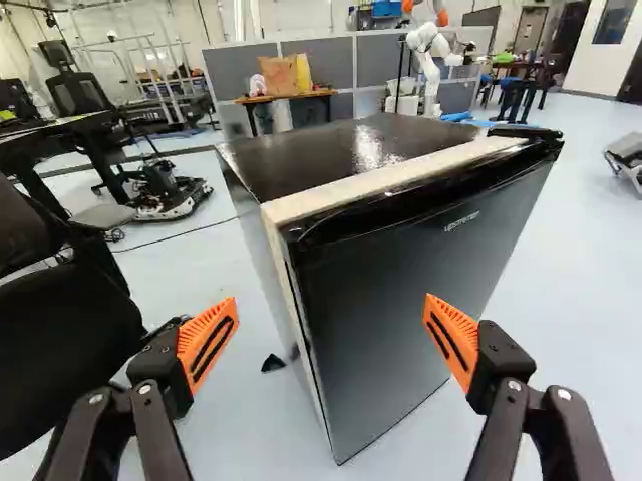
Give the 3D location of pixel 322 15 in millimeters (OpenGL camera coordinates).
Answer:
(-190, 5335, -5284)

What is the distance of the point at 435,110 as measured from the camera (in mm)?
2435

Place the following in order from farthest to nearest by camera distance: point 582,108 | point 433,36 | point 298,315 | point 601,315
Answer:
point 582,108
point 433,36
point 601,315
point 298,315

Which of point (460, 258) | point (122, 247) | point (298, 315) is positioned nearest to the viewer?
point (298, 315)

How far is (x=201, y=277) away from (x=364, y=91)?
2.807m

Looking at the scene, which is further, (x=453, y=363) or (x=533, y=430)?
(x=453, y=363)

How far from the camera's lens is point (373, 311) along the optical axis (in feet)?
1.066

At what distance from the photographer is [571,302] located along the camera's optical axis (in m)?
1.030

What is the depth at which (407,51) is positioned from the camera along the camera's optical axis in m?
2.408

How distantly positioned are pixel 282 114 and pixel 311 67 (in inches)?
23.12

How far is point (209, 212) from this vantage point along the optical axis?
76.78 inches

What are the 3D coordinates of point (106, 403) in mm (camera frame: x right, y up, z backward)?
(-95, -65, -99)

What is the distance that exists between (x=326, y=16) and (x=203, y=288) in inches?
271.21

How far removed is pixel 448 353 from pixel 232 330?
148 mm

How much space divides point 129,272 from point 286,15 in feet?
21.053

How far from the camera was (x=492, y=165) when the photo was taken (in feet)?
1.021

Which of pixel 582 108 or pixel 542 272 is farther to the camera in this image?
pixel 582 108

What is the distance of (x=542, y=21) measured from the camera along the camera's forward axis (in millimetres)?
5139

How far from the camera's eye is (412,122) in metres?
0.514

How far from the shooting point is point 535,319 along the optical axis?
0.978 meters

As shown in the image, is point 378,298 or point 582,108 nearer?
point 378,298

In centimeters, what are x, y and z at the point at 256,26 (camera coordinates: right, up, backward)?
(-94.4, 284.8, -295.9)

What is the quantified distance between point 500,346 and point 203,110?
5.850 m
